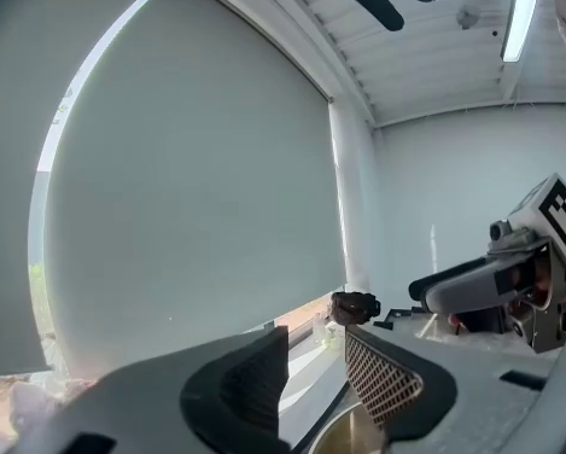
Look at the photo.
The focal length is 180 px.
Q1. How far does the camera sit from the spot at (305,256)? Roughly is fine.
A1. The spot at (305,256) sits about 114 centimetres away.

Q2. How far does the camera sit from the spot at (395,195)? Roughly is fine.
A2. The spot at (395,195) sits about 219 centimetres away.

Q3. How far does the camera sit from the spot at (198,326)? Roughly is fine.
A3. The spot at (198,326) sits about 61 centimetres away.

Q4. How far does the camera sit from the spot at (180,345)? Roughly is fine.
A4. The spot at (180,345) sits about 55 centimetres away.

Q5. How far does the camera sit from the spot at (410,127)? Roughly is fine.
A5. The spot at (410,127) sits about 206 centimetres away.

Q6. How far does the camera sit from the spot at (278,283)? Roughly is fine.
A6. The spot at (278,283) sits about 93 centimetres away.

